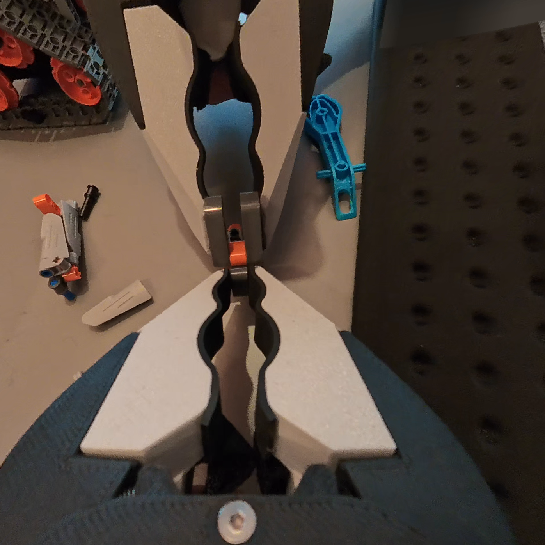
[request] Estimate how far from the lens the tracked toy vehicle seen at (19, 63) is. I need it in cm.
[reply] 21.7 centimetres
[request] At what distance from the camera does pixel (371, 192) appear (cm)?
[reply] 18.6 centimetres
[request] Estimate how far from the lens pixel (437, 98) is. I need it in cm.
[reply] 20.6 centimetres
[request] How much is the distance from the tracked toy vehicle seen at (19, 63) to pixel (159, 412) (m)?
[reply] 0.279 metres
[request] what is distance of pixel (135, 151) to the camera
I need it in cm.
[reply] 23.1 centimetres
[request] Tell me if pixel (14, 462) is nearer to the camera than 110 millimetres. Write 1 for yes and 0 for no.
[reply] 1
